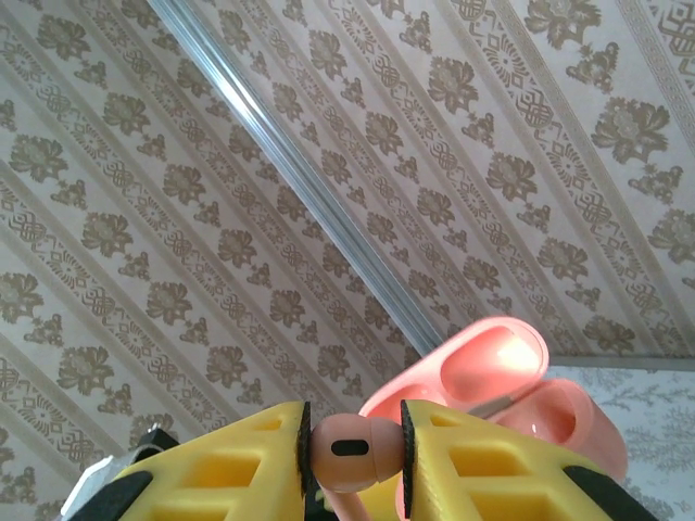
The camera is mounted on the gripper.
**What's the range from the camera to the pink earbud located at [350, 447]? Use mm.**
83

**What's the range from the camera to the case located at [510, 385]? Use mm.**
114

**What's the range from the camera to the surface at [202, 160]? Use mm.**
716

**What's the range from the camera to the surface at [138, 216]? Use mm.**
650

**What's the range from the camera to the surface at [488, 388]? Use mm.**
116

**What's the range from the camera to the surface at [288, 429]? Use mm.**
77

